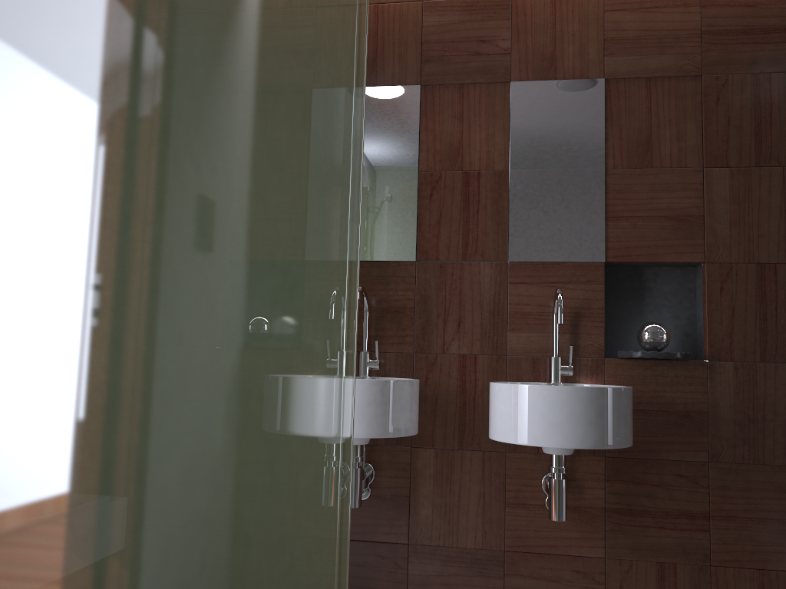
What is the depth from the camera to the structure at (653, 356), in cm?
221.2
